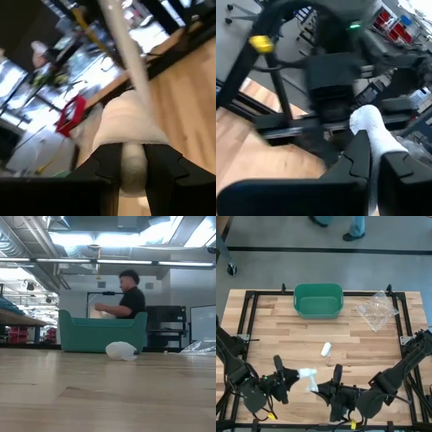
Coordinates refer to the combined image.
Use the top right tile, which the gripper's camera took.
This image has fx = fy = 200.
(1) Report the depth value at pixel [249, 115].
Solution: Around 57.6 cm.
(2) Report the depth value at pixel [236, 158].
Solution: Around 48.0 cm.
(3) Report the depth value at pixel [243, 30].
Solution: Around 225.3 cm.
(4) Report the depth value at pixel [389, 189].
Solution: Around 6.3 cm.
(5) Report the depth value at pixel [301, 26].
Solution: Around 344.6 cm.
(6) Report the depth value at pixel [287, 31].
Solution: Around 306.8 cm.
